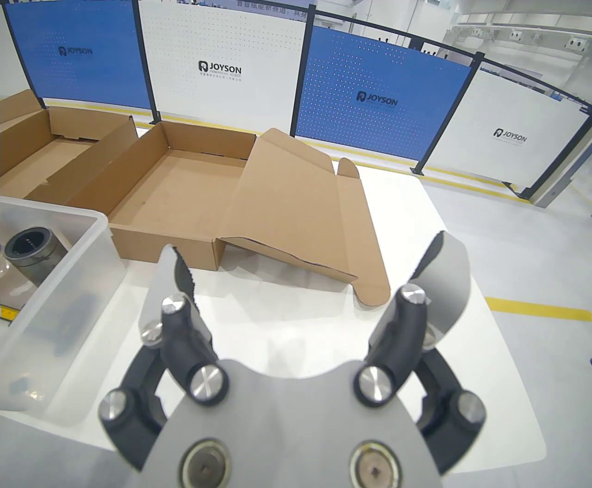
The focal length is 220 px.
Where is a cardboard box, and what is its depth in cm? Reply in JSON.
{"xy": [186, 187], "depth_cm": 42.8}
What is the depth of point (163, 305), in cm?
7.9
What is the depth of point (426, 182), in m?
2.260
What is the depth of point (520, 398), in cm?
25.1
